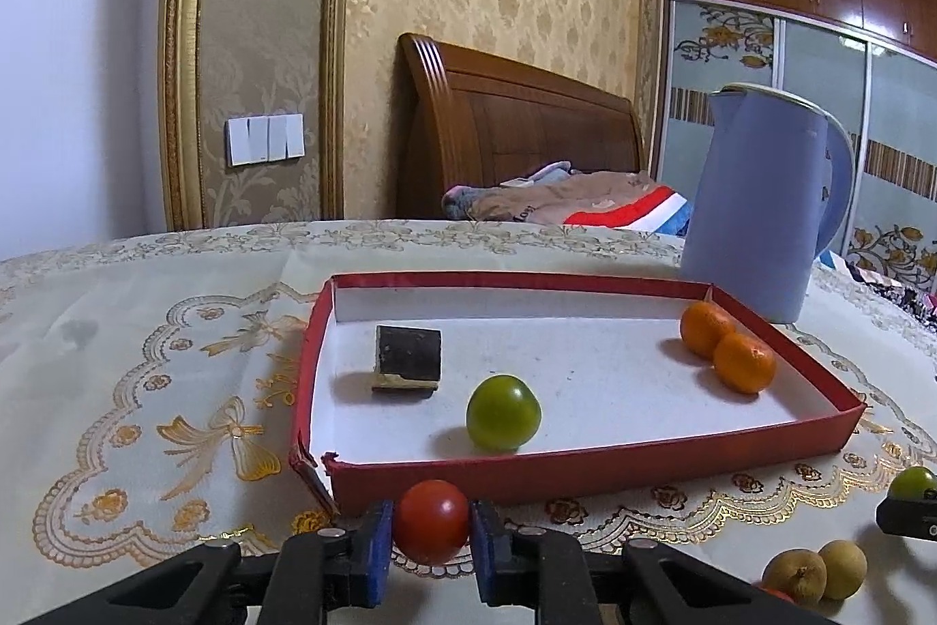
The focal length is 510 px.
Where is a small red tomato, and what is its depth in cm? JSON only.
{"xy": [433, 512], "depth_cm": 13.7}
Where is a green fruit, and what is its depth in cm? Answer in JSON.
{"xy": [501, 413], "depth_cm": 22.7}
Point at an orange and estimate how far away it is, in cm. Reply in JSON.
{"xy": [743, 361], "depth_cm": 28.9}
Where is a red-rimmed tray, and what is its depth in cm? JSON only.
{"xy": [633, 410], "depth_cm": 27.7}
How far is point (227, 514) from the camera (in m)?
0.197
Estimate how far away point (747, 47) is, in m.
2.445
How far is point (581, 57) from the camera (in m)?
1.822
